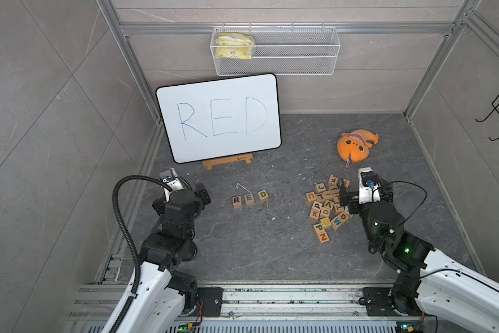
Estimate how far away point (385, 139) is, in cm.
114.5
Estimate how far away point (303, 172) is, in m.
1.033
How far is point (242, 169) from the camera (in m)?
1.042
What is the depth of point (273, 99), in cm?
95.3
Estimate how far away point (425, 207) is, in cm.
93.9
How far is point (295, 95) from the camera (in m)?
1.191
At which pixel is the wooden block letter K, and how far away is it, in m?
(314, 215), 0.890 m
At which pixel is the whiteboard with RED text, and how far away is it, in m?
(203, 120), 0.946 m
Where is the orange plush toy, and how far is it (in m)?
(354, 146), 1.009 m
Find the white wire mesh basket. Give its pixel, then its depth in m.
(313, 55), 0.901 m
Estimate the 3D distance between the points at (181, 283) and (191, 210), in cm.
21.7
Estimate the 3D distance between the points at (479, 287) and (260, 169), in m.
0.721
